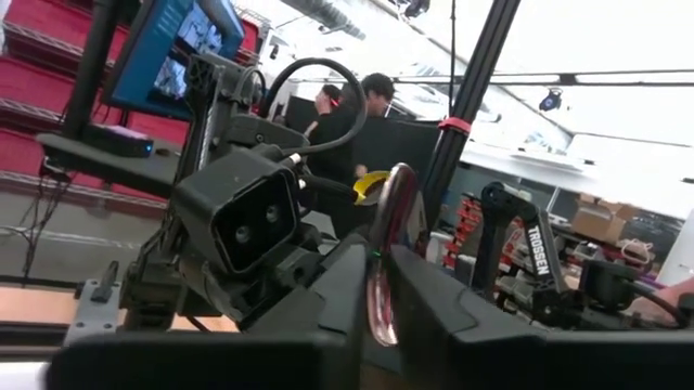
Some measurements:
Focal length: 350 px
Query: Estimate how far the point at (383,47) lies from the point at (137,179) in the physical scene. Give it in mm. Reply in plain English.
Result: In the real scene, the point at (137,179) and the point at (383,47) are separated by 4010 mm, point to point.
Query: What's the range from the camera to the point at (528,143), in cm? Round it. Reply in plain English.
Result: The distance from the camera to the point at (528,143) is 438 cm.
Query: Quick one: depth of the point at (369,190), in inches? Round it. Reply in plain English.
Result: The camera is separated from the point at (369,190) by 8 in.
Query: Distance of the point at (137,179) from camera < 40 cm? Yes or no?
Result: No
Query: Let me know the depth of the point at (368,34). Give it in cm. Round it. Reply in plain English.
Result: The distance from the camera to the point at (368,34) is 420 cm.
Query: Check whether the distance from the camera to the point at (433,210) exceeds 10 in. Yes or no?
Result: Yes
